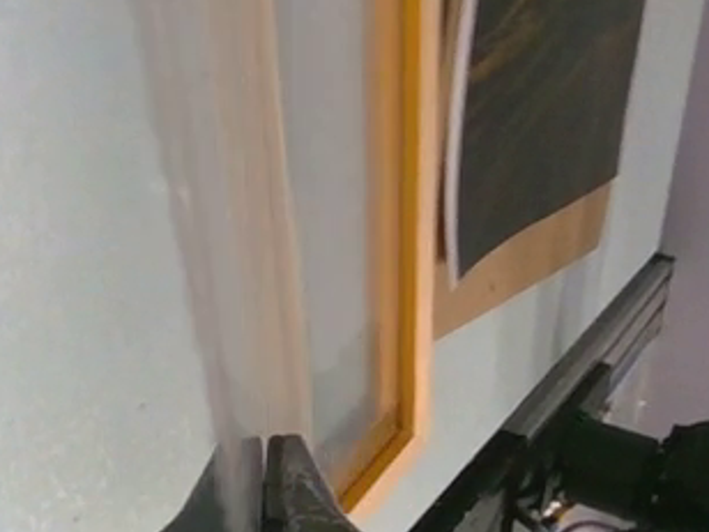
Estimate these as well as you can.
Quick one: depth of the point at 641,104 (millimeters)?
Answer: 724 mm
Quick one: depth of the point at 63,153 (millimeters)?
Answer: 234 mm
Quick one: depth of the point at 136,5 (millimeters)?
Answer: 248 mm
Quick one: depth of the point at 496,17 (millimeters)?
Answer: 440 mm
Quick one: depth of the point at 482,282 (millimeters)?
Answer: 508 mm
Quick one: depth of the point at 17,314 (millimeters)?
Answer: 231 mm
